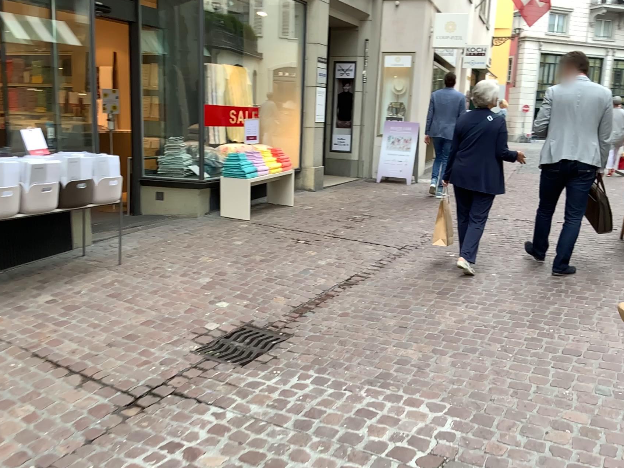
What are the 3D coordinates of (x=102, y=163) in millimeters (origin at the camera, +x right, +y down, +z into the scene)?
(-1703, -570, 4740)

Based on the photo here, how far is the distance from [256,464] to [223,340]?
4.51ft

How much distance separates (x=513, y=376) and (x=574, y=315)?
3.71ft

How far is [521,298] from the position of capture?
14.1 feet

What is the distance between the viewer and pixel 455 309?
4.12 metres

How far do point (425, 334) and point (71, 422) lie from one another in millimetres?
2076

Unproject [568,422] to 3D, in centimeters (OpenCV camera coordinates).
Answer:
(113, 83, 261)

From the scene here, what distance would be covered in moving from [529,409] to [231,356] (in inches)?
65.0

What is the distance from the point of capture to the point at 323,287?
467 cm

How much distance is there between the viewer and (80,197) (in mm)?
4573

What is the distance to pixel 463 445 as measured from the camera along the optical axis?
248cm

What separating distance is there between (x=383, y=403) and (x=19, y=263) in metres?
3.42

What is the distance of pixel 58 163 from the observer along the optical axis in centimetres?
433

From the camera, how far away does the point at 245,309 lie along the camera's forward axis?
419cm

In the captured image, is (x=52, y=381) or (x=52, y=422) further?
(x=52, y=381)

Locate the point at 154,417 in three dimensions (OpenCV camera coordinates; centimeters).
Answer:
(-75, 88, 281)

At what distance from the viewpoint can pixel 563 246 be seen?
482cm

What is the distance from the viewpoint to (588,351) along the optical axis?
3.36m

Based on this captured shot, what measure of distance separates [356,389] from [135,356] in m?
1.34
